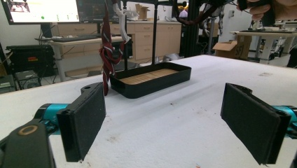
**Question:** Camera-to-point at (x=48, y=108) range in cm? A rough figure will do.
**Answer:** Roughly 7cm.

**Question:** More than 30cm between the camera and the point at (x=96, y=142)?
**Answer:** No.

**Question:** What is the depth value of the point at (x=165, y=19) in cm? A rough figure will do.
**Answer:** Roughly 344cm.

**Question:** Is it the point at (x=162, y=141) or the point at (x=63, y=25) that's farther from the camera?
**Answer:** The point at (x=63, y=25).

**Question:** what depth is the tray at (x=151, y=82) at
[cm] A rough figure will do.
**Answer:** Roughly 31cm.

